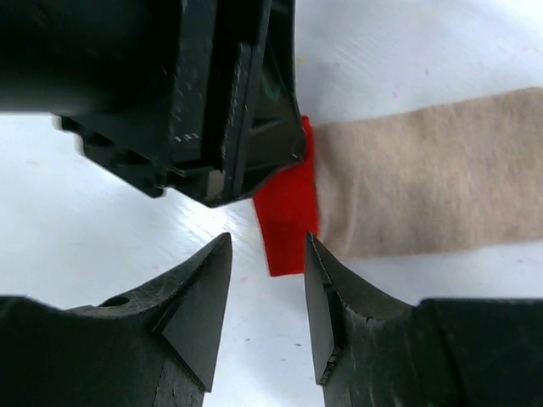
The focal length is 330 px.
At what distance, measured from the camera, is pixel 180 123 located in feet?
0.278

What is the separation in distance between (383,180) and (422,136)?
3.3cm

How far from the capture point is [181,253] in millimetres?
210

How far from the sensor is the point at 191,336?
8.4 cm

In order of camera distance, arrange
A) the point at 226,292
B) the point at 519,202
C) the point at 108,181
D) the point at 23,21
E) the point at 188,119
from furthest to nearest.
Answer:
1. the point at 108,181
2. the point at 519,202
3. the point at 226,292
4. the point at 188,119
5. the point at 23,21

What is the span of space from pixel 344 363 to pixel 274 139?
0.341 feet

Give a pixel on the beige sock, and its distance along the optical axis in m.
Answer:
(424, 182), 0.188 m

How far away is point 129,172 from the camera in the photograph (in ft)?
0.359

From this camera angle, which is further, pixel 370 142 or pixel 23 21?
pixel 370 142

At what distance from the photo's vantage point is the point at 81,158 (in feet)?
0.707

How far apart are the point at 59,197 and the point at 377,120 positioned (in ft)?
0.681

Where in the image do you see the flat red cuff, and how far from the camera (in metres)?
(287, 212), 0.193 metres

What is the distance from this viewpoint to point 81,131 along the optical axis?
0.120 metres

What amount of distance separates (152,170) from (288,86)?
6.7 centimetres

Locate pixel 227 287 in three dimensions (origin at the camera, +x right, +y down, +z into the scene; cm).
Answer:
(-2.1, 3.6, 13.9)

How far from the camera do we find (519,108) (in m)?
0.179

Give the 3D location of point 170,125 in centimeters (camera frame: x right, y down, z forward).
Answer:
(-2.7, -1.9, 8.4)

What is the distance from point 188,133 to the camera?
8.8 centimetres

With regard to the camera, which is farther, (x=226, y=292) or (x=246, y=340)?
(x=246, y=340)
